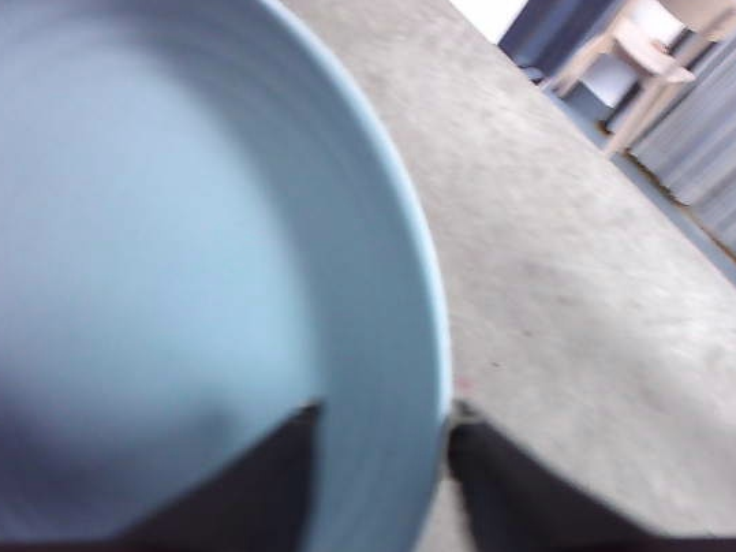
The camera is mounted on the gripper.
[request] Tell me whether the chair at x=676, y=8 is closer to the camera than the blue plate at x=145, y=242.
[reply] No.
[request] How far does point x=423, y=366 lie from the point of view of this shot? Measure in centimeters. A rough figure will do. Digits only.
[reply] 14
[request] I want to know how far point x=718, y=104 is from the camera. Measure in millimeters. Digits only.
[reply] 2733
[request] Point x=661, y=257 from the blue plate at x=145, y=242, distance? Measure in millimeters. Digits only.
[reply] 595
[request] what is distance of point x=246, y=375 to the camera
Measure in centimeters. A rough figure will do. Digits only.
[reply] 17
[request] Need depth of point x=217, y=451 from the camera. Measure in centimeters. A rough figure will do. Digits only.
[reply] 17
